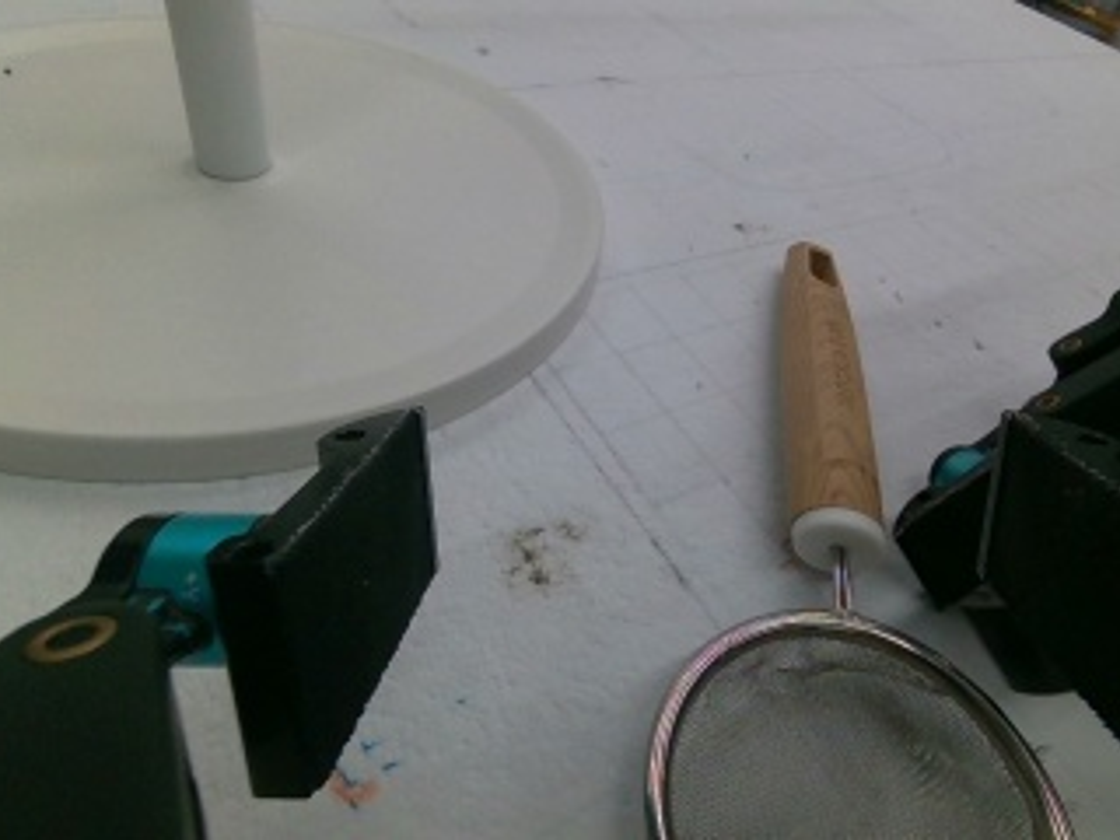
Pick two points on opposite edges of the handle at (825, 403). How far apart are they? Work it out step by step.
True size ≈ 1.9 cm
Endpoints: (785, 408), (865, 400)
Size in pixels = √((865 - 785)² + (408 - 400)²) = 80 px
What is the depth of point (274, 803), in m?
0.116
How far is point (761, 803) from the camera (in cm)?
13.1
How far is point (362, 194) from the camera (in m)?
0.218
